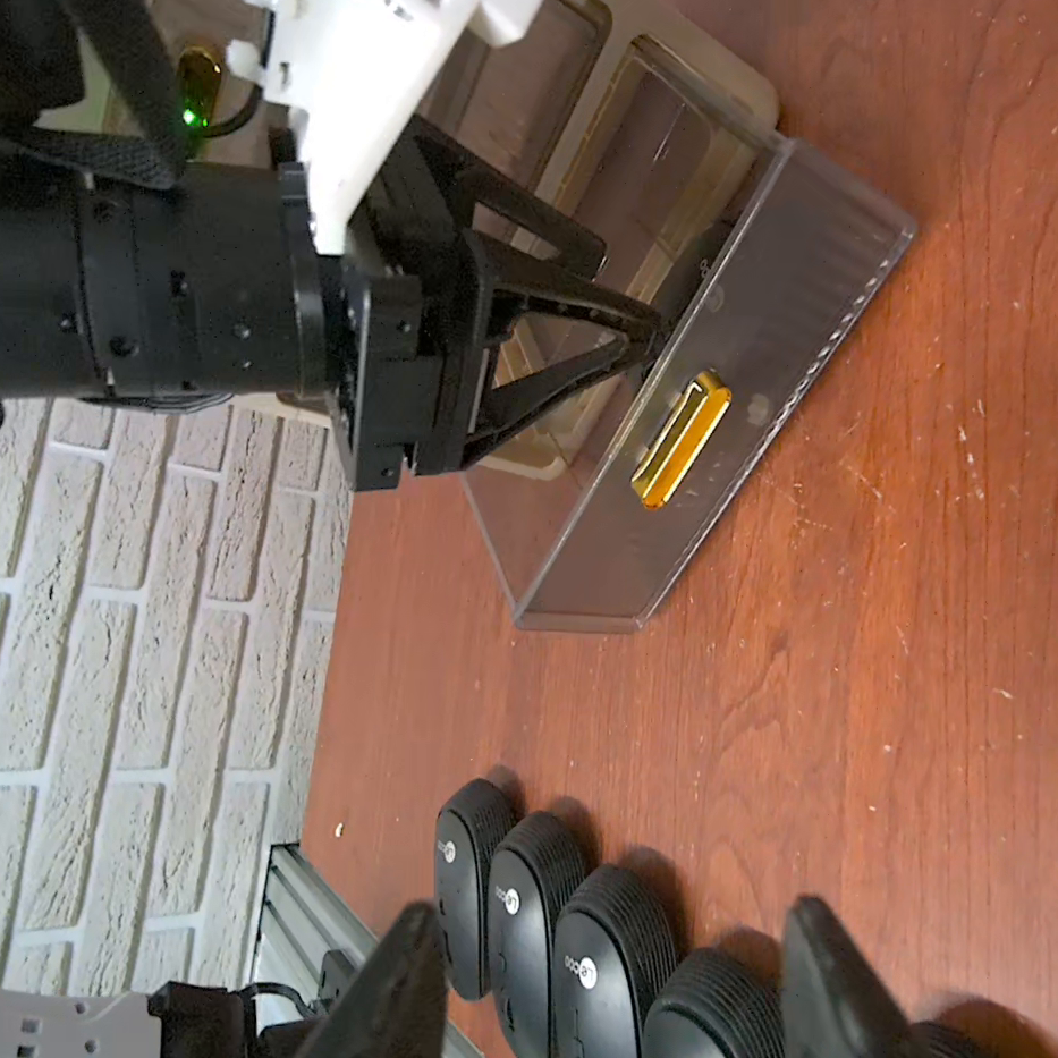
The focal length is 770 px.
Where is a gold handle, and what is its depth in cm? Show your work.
Position in the image: (705, 399)
Opposite edges: (642, 500), (718, 381)
Apparent span = √((718 − 642)² + (500 − 381)²) = 141 px
Actual span ≈ 4.9 cm
Depth = focal length × actual span ÷ apparent span = 770 × 4.9 ÷ 141 = 26.8 cm
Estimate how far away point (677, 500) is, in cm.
29.2
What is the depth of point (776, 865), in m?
0.261
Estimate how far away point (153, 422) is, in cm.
68.1
